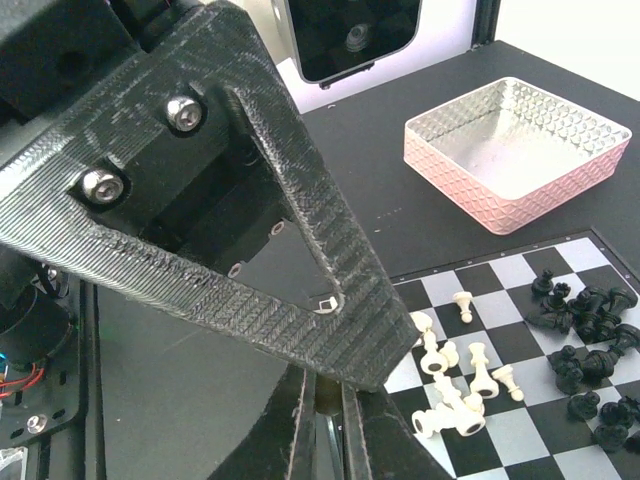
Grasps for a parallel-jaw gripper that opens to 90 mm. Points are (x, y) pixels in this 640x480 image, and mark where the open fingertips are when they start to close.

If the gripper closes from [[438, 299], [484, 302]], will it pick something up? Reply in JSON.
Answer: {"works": true}

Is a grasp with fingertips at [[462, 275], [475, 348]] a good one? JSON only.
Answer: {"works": false, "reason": "blocked"}

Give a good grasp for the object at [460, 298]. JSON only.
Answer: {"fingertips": [[434, 309], [490, 304]]}

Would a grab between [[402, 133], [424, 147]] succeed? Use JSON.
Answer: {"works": false, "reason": "off_balance"}

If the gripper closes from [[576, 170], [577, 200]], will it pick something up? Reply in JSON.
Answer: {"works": false, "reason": "slips"}

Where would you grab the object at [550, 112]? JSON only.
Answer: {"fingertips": [[556, 173], [599, 196]]}

